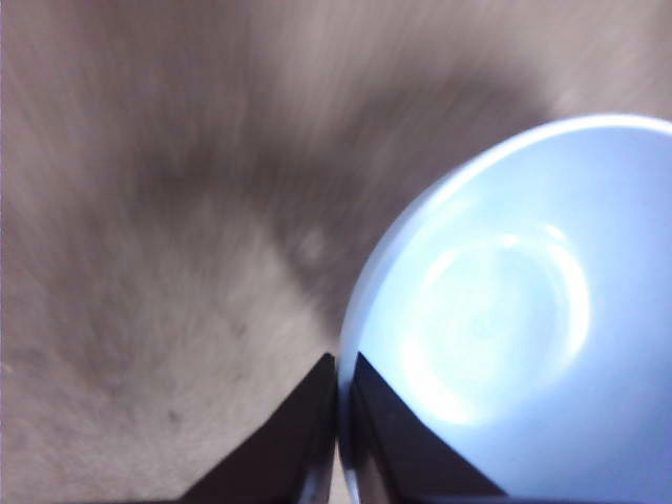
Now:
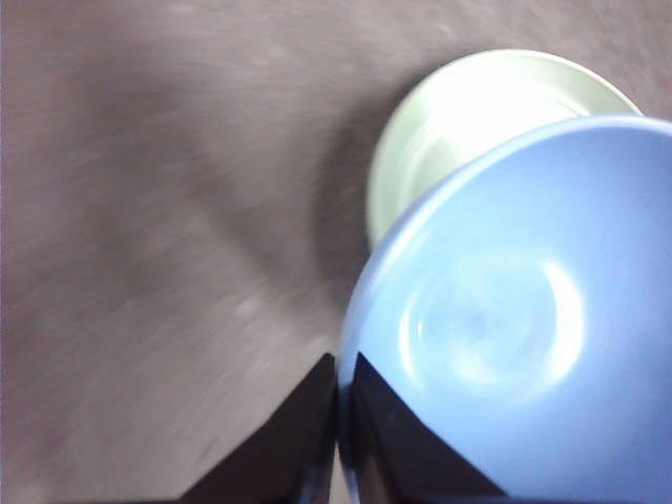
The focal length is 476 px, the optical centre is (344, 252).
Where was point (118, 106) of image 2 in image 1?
out of view
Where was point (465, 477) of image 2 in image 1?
on the gripper
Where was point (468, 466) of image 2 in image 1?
on the gripper
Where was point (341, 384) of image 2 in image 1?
on the gripper
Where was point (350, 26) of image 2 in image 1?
out of view
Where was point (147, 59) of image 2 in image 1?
out of view
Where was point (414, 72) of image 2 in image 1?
out of view
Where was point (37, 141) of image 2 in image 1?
out of view
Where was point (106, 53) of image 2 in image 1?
out of view
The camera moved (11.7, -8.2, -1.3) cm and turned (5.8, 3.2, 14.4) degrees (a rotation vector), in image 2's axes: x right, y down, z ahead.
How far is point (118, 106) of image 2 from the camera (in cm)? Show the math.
Same point in image 1: out of view, so can't triangulate
Depth by eye ≈ 25.6 cm
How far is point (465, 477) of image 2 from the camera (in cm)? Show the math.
Same point in image 1: it moves with the camera, so can't triangulate
Depth by eye ≈ 7.0 cm
